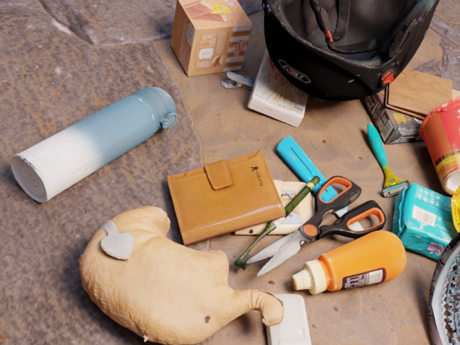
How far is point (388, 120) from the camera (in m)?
1.010
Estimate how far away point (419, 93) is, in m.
1.004
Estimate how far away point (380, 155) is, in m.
0.940
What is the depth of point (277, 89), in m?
0.982
